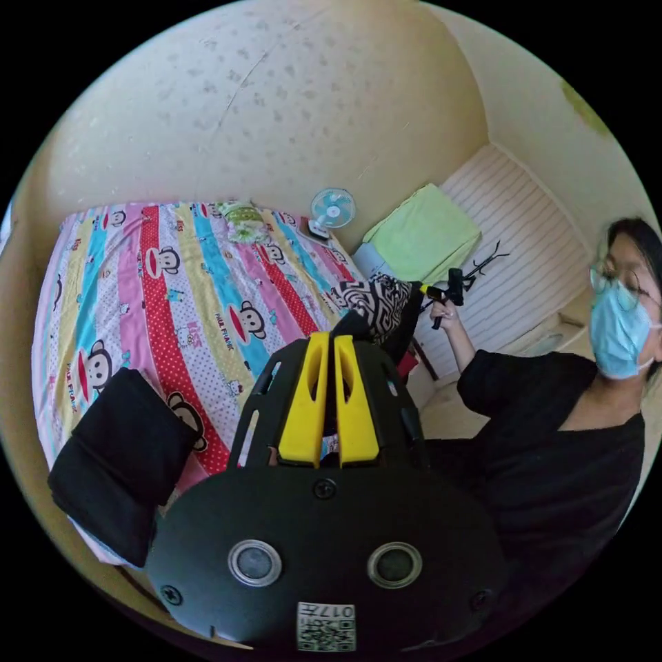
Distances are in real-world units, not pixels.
- point [265, 285] to point [192, 207] straight line: 744 mm.
- point [485, 281] observed depth: 1766 mm.
- pixel of the small fan: [331, 209]
- camera range to the bed at [172, 289]: 587 mm.
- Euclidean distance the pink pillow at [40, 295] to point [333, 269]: Not in the image.
- farther object (point [285, 198] | the small green pillow): Point [285, 198].
